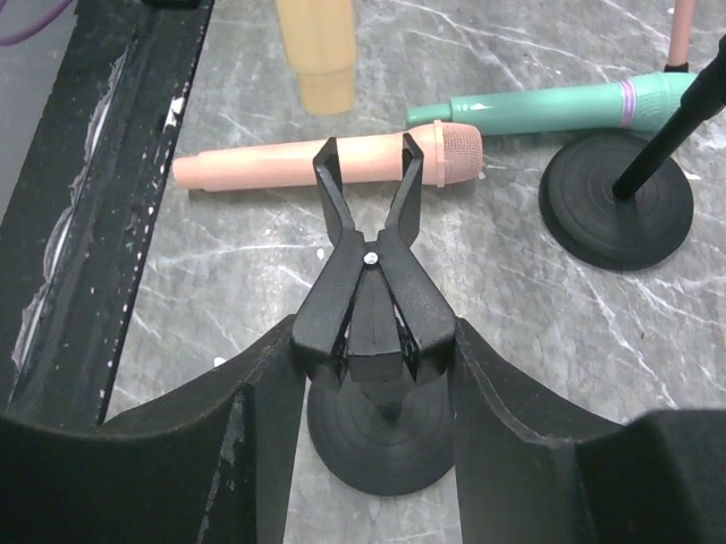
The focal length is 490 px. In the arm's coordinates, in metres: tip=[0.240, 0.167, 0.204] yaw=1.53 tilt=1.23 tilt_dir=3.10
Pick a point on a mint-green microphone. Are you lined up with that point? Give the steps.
Mint-green microphone: pixel (634, 104)
Spot straight below the gripper: (375, 331)
Offset right in the image ~ 0.187 m
Offset up in the image ~ 0.218 m
Image right, in the arm's axes = (cos(yaw), sin(yaw)) = (cos(1.53), sin(1.53)) = (0.041, 0.999)
Image up, in the arm's axes = (-sin(yaw), cos(yaw)) = (-0.999, 0.041)
Move = offset right * image right + offset up * image up = 0.187 * (0.041, 0.999) + 0.218 * (-0.999, 0.041) = (-0.210, 0.196) m
Target = tip + move = (0.240, 0.167) + (-0.210, 0.196) = (0.030, 0.363) m
Distance to move = sqrt((-0.210)**2 + 0.196**2) = 0.287 m
Lined up (within 0.02 m)? 0.287 >= 0.02, so no
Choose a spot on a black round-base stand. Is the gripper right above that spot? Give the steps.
Black round-base stand: pixel (621, 235)
Spot straight below the gripper: (375, 331)
Offset right in the image ~ 0.168 m
Offset up in the image ~ 0.116 m
Image right, in the arm's axes = (cos(yaw), sin(yaw)) = (cos(1.53), sin(1.53)) = (0.041, 0.999)
Image up, in the arm's axes = (-sin(yaw), cos(yaw)) = (-0.999, 0.041)
Move = offset right * image right + offset up * image up = 0.168 * (0.041, 0.999) + 0.116 * (-0.999, 0.041) = (-0.109, 0.173) m
Target = tip + move = (0.240, 0.167) + (-0.109, 0.173) = (0.131, 0.340) m
Distance to move = sqrt((-0.109)**2 + 0.173**2) = 0.204 m
Lined up (within 0.02 m)? 0.204 >= 0.02, so no
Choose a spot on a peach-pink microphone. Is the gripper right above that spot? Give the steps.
Peach-pink microphone: pixel (263, 167)
Spot straight below the gripper: (375, 331)
Offset right in the image ~ -0.096 m
Offset up in the image ~ 0.167 m
Image right, in the arm's axes = (cos(yaw), sin(yaw)) = (cos(1.53), sin(1.53)) = (0.041, 0.999)
Image up, in the arm's axes = (-sin(yaw), cos(yaw)) = (-0.999, 0.041)
Move = offset right * image right + offset up * image up = -0.096 * (0.041, 0.999) + 0.167 * (-0.999, 0.041) = (-0.171, -0.089) m
Target = tip + move = (0.240, 0.167) + (-0.171, -0.089) = (0.069, 0.078) m
Distance to move = sqrt((-0.171)**2 + (-0.089)**2) = 0.193 m
Lined up (within 0.02 m)? 0.193 >= 0.02, so no
